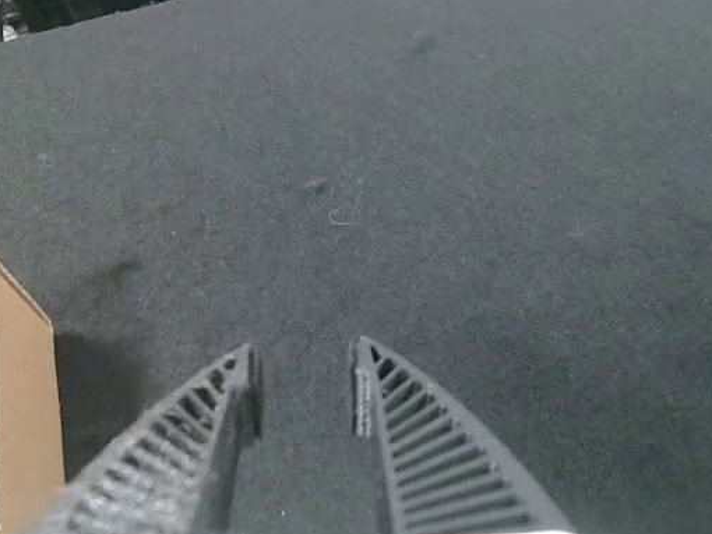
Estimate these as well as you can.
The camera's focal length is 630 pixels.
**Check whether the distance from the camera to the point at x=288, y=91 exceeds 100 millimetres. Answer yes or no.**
yes

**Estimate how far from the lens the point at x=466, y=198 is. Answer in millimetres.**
266 millimetres

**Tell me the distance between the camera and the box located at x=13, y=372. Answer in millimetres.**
187 millimetres

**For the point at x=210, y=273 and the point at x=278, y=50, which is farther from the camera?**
the point at x=278, y=50

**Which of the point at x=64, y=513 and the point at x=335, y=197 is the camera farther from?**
the point at x=335, y=197

